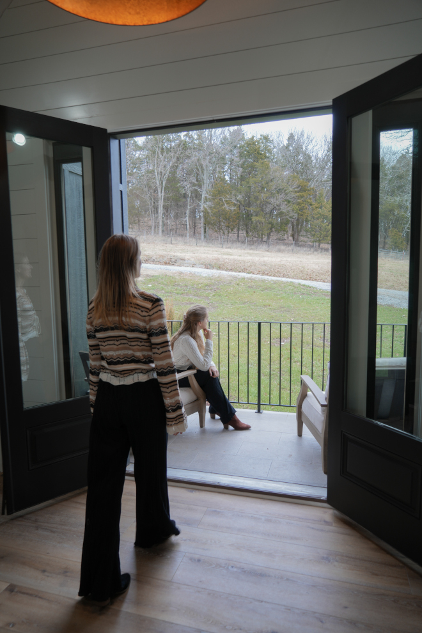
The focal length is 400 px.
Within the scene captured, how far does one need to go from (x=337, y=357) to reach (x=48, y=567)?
5.64 ft

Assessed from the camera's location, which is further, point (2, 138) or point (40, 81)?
point (40, 81)

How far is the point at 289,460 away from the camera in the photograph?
2.99 m

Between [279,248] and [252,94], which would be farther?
[279,248]

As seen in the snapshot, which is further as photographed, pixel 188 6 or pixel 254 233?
pixel 254 233

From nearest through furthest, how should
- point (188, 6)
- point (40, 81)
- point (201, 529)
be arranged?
point (188, 6) → point (201, 529) → point (40, 81)

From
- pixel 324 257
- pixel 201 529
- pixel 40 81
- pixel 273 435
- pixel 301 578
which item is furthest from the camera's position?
pixel 324 257

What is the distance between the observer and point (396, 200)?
1.97 meters

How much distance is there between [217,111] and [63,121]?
90cm

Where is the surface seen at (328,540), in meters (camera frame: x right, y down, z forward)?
(0.59, 1.12, 2.01)

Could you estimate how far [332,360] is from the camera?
2.21 m

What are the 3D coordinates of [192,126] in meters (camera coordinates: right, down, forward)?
(-0.11, -1.19, 2.52)

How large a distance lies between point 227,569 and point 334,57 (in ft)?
8.44

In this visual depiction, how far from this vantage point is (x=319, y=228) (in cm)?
695

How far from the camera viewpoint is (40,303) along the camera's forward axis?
2439mm

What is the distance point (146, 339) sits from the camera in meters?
1.60

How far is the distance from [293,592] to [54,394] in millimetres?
1658

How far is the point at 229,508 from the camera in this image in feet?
7.54

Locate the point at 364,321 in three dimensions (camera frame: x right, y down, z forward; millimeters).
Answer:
(808, 25, 2119)

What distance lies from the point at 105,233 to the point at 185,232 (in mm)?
5060

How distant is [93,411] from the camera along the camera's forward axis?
1675mm

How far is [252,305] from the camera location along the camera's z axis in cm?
776

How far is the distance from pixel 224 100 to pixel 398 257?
4.41ft
